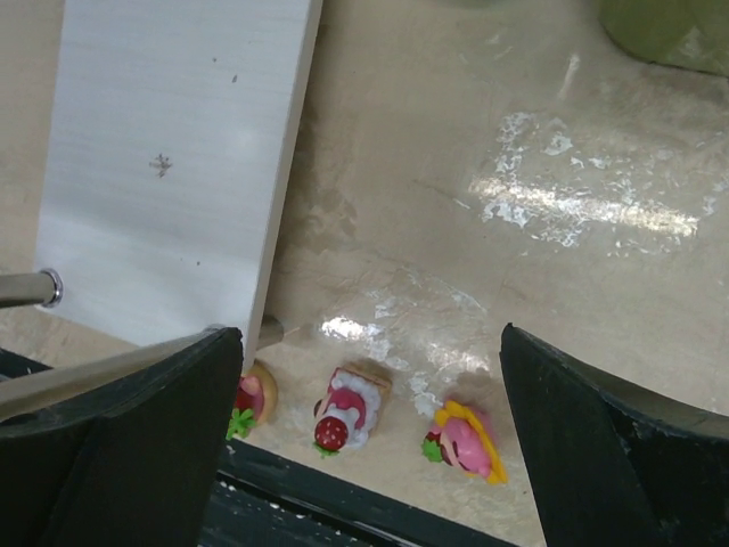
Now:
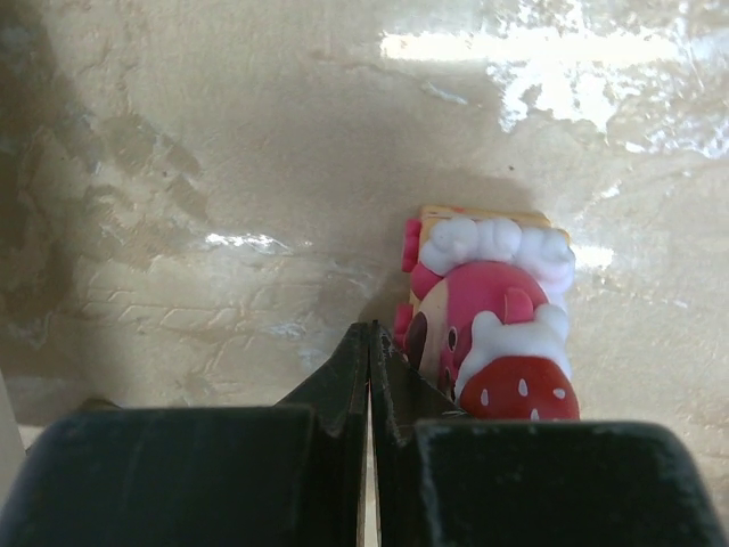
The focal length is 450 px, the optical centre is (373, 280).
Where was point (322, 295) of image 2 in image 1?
[394, 280]
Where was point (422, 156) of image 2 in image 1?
[448, 226]
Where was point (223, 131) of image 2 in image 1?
[371, 202]
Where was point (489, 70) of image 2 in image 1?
[480, 198]
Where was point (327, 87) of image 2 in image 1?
[416, 193]
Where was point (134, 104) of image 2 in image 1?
[338, 186]
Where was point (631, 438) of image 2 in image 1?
on the gripper
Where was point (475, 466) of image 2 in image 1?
on the gripper
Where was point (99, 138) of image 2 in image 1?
[319, 196]
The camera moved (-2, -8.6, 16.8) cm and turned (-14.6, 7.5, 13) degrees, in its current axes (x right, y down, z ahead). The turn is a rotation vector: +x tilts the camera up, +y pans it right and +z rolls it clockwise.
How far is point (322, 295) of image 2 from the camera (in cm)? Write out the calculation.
Same point in image 1: (394, 280)
Lens distortion: small
Without the rotation = (394, 280) rotated by (14.6, -7.5, -13) degrees = (321, 165)
Shift in y = 165 - 295 = -130 px
Pixels from centre = 165 - 280 = -115 px
Depth = (focal length * move down - pixels from centre * move ahead) / shift = (450 * (-8.6) - (-115) * 16.8) / (-130) = (-3870 - (-1932)) / (-130) = -1938 / (-130) = 14.9 cm
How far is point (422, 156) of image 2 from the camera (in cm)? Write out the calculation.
Same point in image 1: (448, 226)
Lens distortion: small
Without the rotation = (448, 226) rotated by (14.6, -7.5, -13) degrees = (363, 95)
Shift in y = 95 - 156 = -61 px
Pixels from centre = 95 - 280 = -185 px
Depth = (focal length * move down - pixels from centre * move ahead) / shift = (450 * (-8.6) - (-185) * 16.8) / (-61) = (-3870 - (-3108)) / (-61) = -762 / (-61) = 12.5 cm
